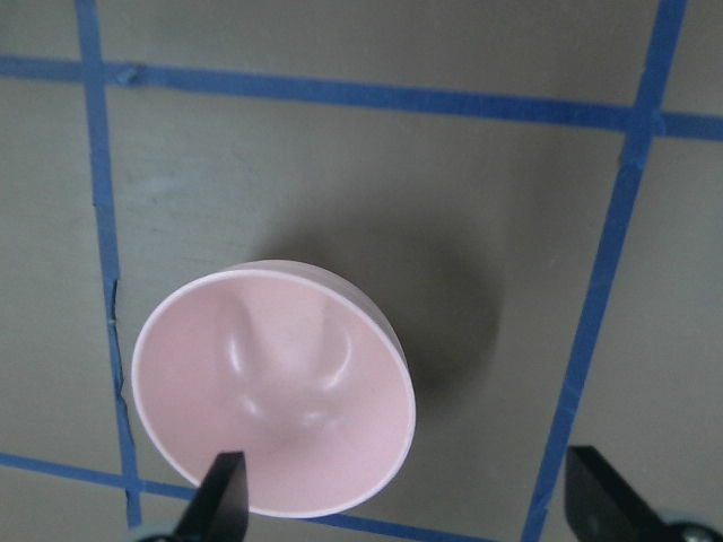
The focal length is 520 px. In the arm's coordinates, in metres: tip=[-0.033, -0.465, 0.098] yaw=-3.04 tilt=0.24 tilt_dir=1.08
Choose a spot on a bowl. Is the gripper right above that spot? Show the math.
Bowl: at (271, 395)
Going straight down, the gripper lands at: (410, 389)
Offset right in the image ≈ -0.075 m
Offset up in the image ≈ -0.039 m
Image right, in the arm's axes = (cos(yaw), sin(yaw)) = (cos(-3.04), sin(-3.04)) = (-0.995, -0.101)
Image up, in the arm's axes = (-sin(yaw), cos(yaw)) = (0.101, -0.995)
Move = offset right × image right + offset up × image up = -0.075 × (-0.995, -0.101) + (-0.039) × (0.101, -0.995) = (0.071, 0.046) m
Target = tip + move = (-0.033, -0.465) + (0.071, 0.046) = (0.038, -0.419) m
Distance to move = √(0.071² + 0.046²) = 0.085 m
Lined up (within 0.02 m)? 0.085 ≥ 0.02, so no
